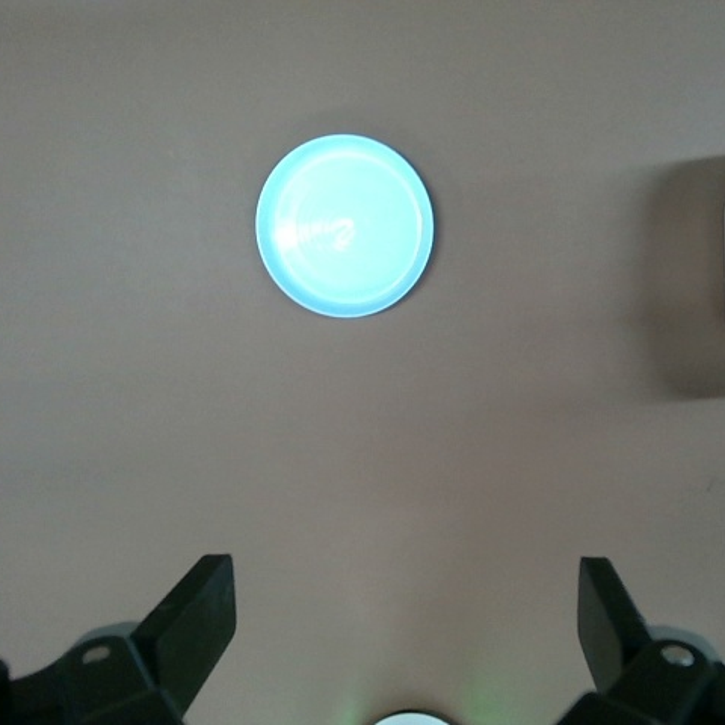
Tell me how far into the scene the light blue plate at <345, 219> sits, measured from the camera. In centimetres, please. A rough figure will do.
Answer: 62
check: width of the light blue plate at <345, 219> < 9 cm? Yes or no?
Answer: No
